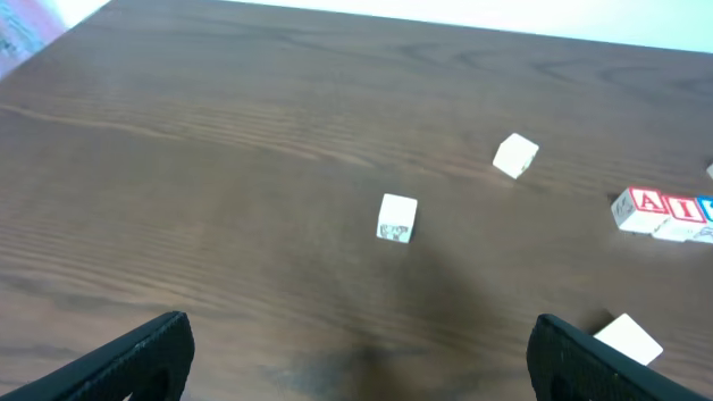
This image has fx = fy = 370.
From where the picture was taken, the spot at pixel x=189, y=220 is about 348 mm away.
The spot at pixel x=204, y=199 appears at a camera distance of 364 mm.
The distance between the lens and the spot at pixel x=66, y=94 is 462 mm.
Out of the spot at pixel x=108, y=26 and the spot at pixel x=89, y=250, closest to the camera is the spot at pixel x=89, y=250.
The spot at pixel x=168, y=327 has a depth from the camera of 85 mm.
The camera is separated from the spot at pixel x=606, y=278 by 321 mm.
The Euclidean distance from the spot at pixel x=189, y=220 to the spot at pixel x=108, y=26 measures 433 mm.
